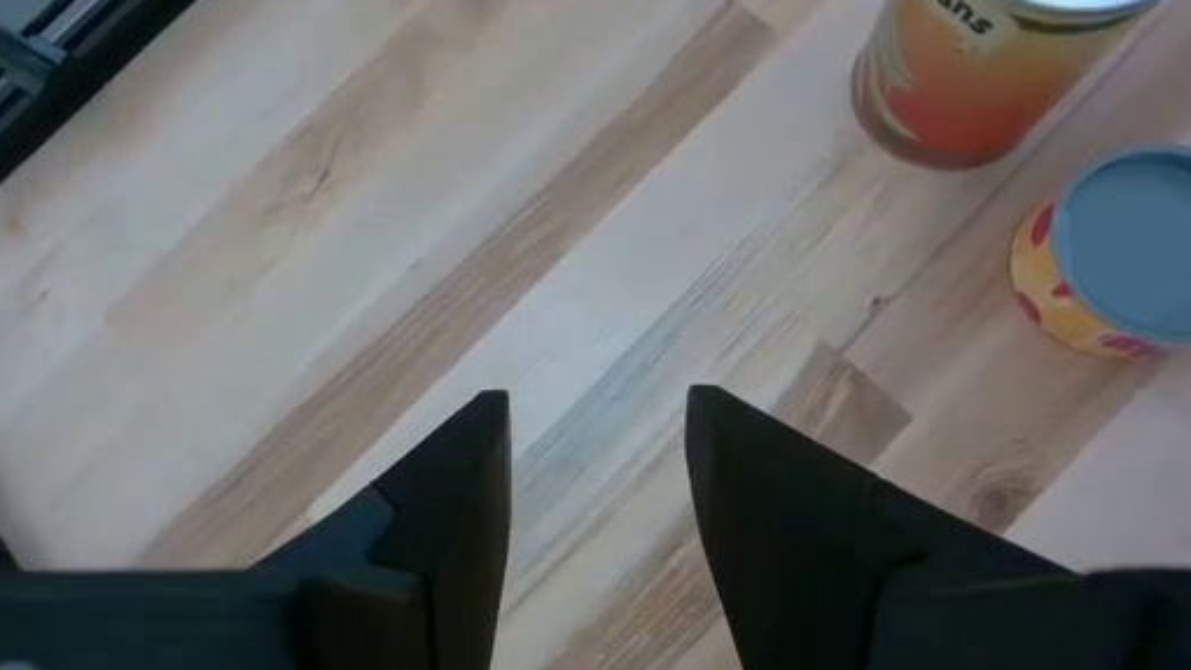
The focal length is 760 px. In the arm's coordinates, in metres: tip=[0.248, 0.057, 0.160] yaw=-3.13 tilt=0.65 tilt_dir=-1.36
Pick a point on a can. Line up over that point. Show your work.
Can: pixel (1138, 250)
Going straight down, the gripper lands at: (627, 479)
Offset right in the image ≈ 0.165 m
Offset up in the image ≈ 0.068 m
Image right, in the arm's axes = (cos(yaw), sin(yaw)) = (cos(-3.13), sin(-3.13)) = (-1.000, -0.012)
Image up, in the arm's axes = (-sin(yaw), cos(yaw)) = (0.012, -1.000)
Move = offset right × image right + offset up × image up = 0.165 × (-1.000, -0.012) + 0.068 × (0.012, -1.000) = (-0.164, -0.070) m
Goal = tip + move = (0.248, 0.057) + (-0.164, -0.070) = (0.084, -0.013) m
Distance to move = √((-0.164)² + (-0.070)²) = 0.178 m
Lined up before the move (within 0.02 m)? 0.178 ≥ 0.02, so no
